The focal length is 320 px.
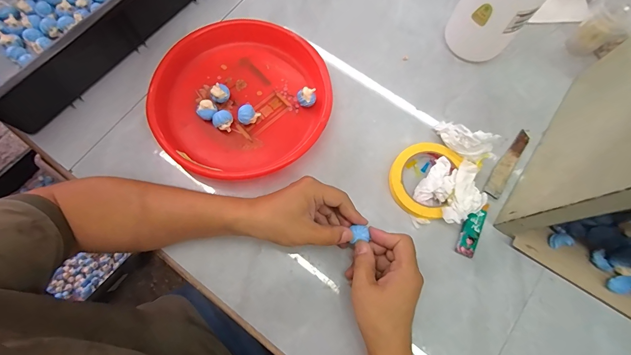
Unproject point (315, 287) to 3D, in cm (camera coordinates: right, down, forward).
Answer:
(-0.1, 14.1, 40.1)

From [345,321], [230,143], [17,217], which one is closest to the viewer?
[17,217]

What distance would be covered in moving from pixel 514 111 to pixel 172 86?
512 mm

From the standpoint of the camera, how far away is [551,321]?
0.40 m

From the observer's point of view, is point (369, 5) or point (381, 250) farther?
point (369, 5)

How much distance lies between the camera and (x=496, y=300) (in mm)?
408

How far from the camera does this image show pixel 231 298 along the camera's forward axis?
39.8cm

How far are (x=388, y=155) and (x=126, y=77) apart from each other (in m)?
0.43

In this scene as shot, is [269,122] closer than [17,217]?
No

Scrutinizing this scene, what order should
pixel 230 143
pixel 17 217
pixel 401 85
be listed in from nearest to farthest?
pixel 17 217, pixel 230 143, pixel 401 85

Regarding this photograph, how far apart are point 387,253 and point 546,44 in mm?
444

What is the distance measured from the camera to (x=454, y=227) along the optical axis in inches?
17.06

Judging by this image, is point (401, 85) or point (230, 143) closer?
point (230, 143)

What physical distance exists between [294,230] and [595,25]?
1.747 ft

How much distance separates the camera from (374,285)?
1.114ft

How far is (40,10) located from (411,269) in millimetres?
660

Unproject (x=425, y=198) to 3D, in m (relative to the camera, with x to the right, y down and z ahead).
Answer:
(0.148, 0.029, 0.437)

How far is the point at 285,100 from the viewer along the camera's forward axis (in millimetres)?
483

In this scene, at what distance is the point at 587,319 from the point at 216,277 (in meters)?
0.47

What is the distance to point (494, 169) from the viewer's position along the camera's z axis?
0.46 meters

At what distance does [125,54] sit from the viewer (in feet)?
1.63

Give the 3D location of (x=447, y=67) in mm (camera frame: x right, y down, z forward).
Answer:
(207, -173, 515)

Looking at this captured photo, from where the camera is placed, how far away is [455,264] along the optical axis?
42.0 cm
